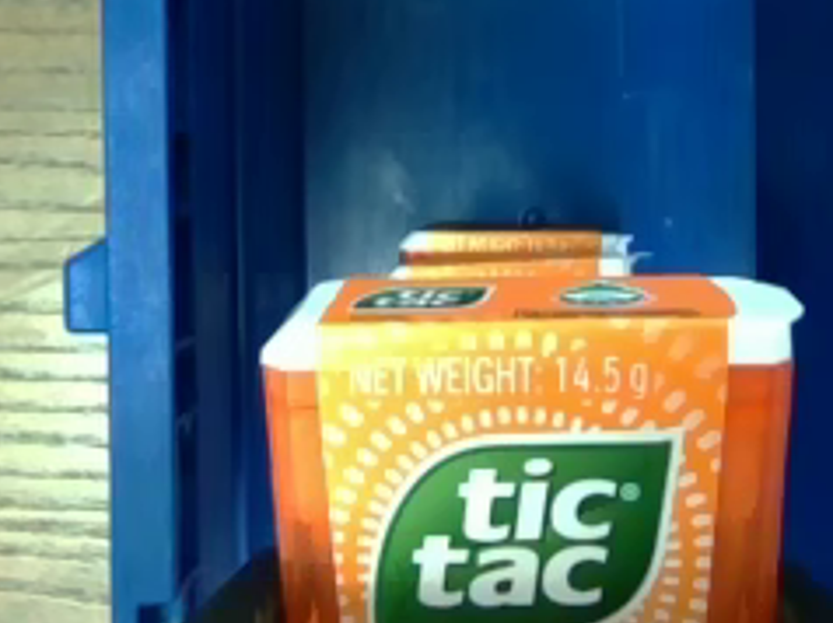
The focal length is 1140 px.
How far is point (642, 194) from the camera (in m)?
0.201
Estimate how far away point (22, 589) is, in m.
0.203
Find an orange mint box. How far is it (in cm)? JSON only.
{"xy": [526, 425], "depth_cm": 8.1}
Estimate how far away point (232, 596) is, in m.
0.086
